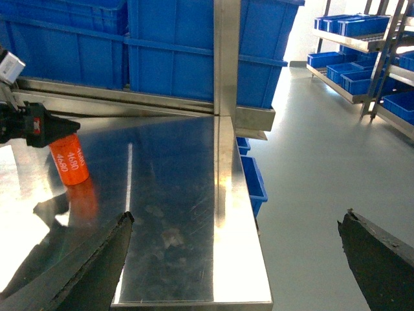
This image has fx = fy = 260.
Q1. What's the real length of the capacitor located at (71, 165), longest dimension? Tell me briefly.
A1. Best guess, 8.9 cm.

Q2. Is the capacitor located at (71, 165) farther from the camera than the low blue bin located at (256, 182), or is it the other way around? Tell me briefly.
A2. That's the low blue bin.

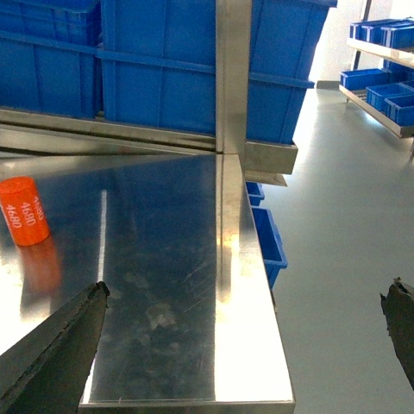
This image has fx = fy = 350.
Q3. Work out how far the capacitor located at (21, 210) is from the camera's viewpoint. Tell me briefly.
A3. 44.6 cm, roughly.

